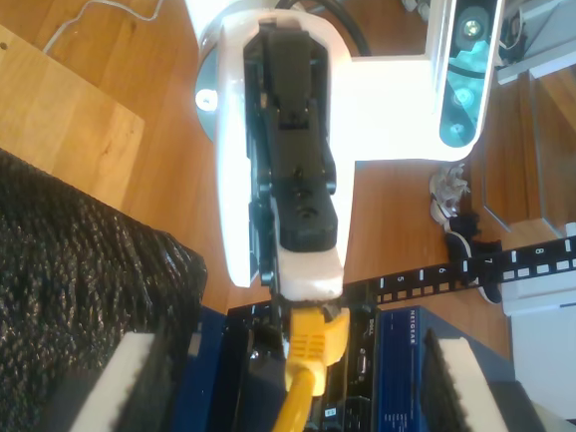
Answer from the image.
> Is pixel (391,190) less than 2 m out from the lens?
No
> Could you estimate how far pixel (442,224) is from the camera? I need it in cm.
292.2 cm
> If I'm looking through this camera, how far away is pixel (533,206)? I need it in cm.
298.0 cm
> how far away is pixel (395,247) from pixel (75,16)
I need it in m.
1.522 m
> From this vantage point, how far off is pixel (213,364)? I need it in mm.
700 mm
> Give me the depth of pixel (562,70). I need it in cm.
357.1 cm
